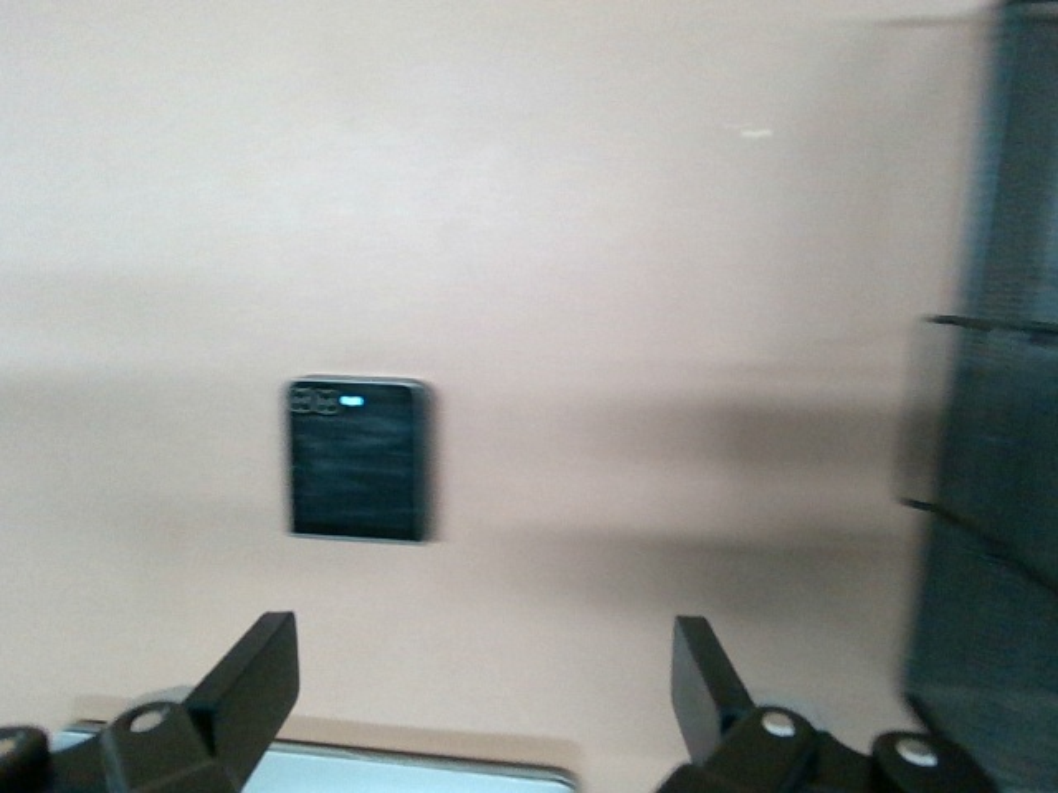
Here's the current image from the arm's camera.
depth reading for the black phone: 0.33 m
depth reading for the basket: 0.29 m
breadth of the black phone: 0.08 m
